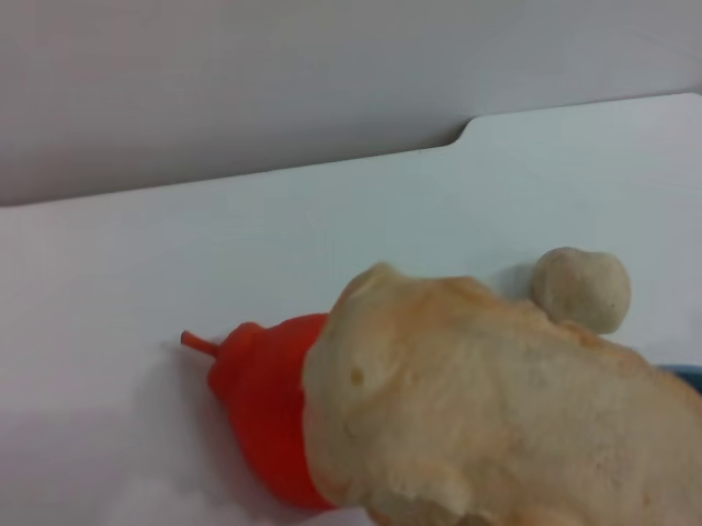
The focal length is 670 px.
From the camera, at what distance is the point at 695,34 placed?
1.924 ft

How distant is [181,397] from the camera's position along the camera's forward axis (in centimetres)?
29.0

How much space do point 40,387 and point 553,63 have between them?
41.9cm

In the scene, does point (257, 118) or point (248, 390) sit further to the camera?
point (257, 118)

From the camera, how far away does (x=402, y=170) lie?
0.45 meters

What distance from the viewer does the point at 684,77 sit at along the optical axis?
26.08 inches

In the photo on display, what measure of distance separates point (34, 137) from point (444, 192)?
0.826 ft

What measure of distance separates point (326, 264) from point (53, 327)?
143mm

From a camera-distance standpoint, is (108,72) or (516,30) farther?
(516,30)

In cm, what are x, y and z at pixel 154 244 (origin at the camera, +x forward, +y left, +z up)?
(33.3, 9.4, 1.0)

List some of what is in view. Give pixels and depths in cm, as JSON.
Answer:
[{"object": "red pepper", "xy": [264, 410], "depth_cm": 26.2}]

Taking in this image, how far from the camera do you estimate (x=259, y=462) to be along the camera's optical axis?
0.27 m

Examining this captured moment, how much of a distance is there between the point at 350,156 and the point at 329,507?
266mm

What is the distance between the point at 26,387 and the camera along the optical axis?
0.27 metres

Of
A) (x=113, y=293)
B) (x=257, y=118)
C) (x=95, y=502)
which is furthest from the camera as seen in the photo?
(x=257, y=118)

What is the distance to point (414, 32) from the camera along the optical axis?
0.39 meters

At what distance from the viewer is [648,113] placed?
0.65m

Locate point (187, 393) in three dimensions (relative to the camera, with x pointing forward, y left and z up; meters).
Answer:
(0.292, 0.068, -0.056)
